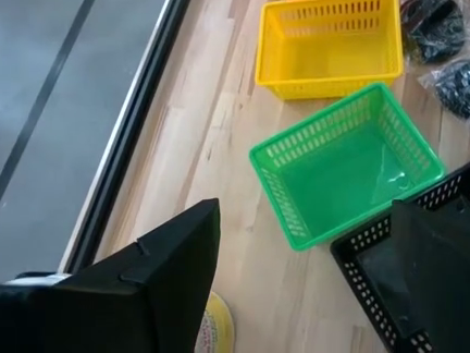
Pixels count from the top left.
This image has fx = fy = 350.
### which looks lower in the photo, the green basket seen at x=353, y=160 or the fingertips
the fingertips

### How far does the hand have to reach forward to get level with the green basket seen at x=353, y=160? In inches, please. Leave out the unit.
10

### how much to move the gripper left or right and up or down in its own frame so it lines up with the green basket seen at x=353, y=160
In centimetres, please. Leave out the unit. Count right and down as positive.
(+7, +8)

